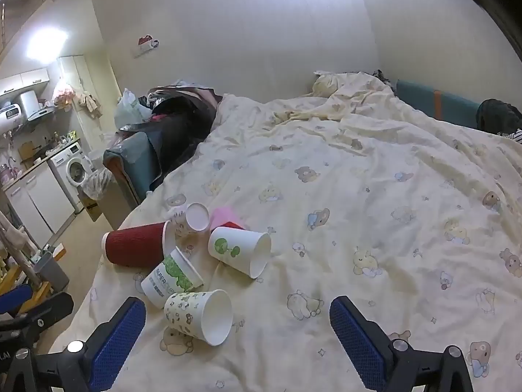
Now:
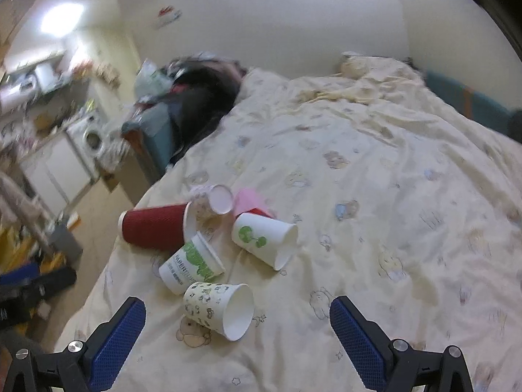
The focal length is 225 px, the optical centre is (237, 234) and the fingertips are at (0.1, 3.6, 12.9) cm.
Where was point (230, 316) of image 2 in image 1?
[209, 321]
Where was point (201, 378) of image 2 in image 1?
[185, 384]
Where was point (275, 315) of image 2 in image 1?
[255, 320]
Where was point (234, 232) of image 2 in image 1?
[210, 245]
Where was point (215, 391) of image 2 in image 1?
out of view
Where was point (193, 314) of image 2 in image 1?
[174, 321]
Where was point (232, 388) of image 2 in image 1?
out of view
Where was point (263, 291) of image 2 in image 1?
[241, 299]
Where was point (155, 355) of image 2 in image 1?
[141, 365]
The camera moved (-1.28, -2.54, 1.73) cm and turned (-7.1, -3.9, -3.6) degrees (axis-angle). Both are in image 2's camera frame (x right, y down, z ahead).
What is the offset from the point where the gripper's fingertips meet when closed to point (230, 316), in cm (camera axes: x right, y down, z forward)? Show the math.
Same point in image 1: (209, 321)
Lens distortion: too large to triangulate
Estimated depth ≈ 27.4 cm
Right of the camera ≈ -0.9 cm
Down from the camera ≈ 10.4 cm
From the fingertips = (right, down, depth) - fingertips = (-0.9, 10.4, 27.4) - (0.1, 3.6, 12.9) = (-1.0, 6.8, 14.5) cm
Would closing now pinch that exact spot? no
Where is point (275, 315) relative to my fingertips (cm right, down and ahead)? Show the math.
Same point in image 1: (255, 320)
Lens distortion: small
Without the rotation = (255, 320) rotated by (7.1, 3.9, 3.6) degrees = (265, 291)
Shift in y = 291 - 315 = -24 px
Pixels from centre = 291 - 234 = 57 px
Depth = (focal length × move down - pixels from centre × move ahead) / shift = (225 × (-2.54) - 57 × 1.73) / (-24) = (-571.5 - 98.61) / (-24) = -670.11 / (-24) = 27.9 cm
Right of the camera ≈ 5.1 cm
Down from the camera ≈ 10.6 cm
From the fingertips = (right, down, depth) - fingertips = (5.1, 10.6, 27.9) - (0.1, 3.6, 12.9) = (5.0, 7.0, 15.0) cm
Would closing now pinch that exact spot? no
